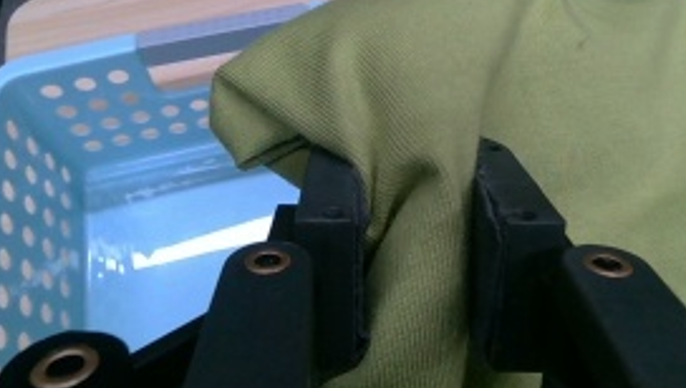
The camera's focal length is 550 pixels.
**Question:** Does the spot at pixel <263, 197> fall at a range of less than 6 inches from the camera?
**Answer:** nope

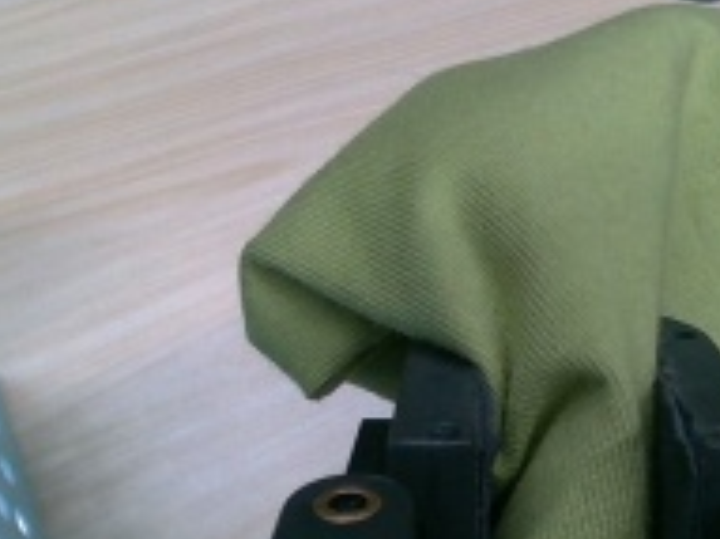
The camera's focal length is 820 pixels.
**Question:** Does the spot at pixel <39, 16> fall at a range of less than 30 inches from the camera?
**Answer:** yep

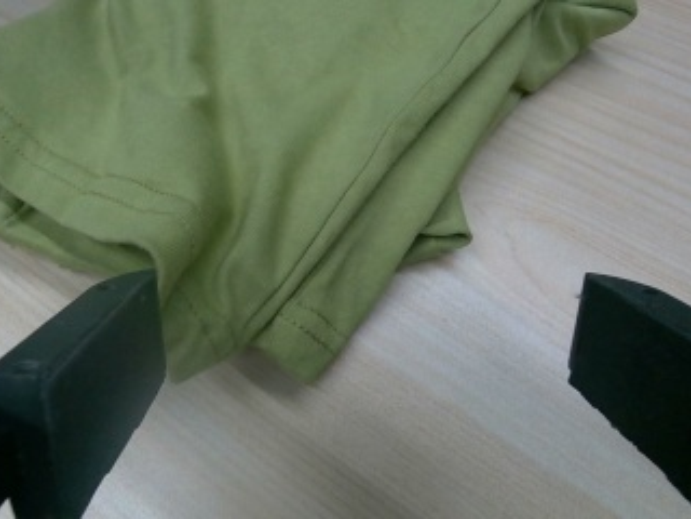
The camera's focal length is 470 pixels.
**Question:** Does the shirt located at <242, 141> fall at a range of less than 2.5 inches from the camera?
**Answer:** nope

